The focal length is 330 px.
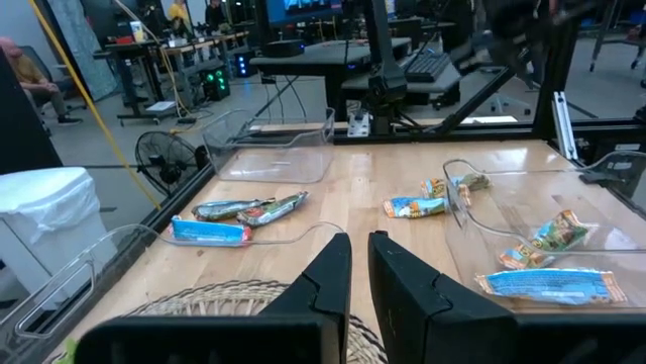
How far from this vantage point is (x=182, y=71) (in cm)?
361.3

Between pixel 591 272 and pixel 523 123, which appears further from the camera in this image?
pixel 523 123

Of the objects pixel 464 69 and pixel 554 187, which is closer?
pixel 464 69

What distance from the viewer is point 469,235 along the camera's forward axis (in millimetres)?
440

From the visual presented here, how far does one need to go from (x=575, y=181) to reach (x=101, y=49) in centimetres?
460.0

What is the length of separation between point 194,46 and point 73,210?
9.320ft

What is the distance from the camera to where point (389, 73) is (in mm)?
716

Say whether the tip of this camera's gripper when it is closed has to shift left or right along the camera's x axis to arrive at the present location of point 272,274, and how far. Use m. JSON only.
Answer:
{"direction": "left", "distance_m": 0.081}

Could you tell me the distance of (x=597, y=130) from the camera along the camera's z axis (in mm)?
728

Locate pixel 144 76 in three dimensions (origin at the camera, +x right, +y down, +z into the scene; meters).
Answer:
(-2.117, -1.271, 3.796)

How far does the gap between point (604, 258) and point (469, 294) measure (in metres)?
0.476

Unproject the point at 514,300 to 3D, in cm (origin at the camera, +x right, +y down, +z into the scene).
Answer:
(20.7, 12.7, 35.5)

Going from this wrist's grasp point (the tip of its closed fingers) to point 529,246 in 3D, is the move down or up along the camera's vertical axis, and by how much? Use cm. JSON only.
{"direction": "down", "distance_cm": 5.4}

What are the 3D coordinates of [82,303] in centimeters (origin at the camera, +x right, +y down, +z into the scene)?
(-29.4, 14.3, 39.1)

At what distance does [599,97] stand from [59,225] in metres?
4.466

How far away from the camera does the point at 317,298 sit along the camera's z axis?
6.2 cm

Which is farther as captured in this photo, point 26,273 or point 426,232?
point 26,273

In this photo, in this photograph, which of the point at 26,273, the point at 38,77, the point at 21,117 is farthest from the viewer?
the point at 38,77

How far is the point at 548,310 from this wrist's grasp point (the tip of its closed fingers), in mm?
354

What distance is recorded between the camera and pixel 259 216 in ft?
1.721

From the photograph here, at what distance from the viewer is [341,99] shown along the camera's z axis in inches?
44.35

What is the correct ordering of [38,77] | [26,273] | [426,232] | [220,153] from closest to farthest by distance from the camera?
1. [426,232]
2. [220,153]
3. [26,273]
4. [38,77]

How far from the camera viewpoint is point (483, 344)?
0.041 metres

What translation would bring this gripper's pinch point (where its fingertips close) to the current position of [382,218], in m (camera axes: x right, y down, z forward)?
(0.080, 0.035, 0.415)

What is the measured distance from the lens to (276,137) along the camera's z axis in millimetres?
856

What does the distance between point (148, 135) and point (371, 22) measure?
1690 mm

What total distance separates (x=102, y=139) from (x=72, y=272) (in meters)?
3.949
